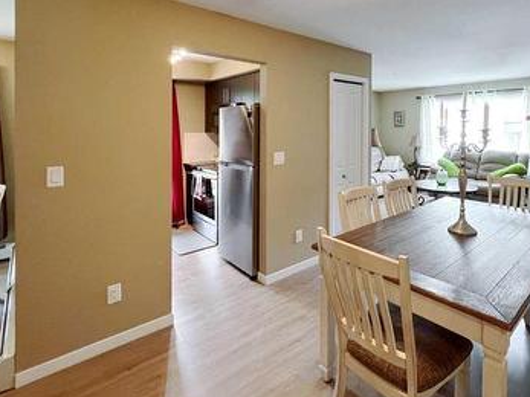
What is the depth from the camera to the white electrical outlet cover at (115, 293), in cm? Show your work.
Edges: (114, 283), (114, 303)
Physical size across the view ≈ 12.6 cm
Size in pixels = 303 − 283 = 20 px
Focal length ≈ 340 px
Depth = focal length × physical size / size in pixels = 340 × 12.6 / 20 = 214.2 cm
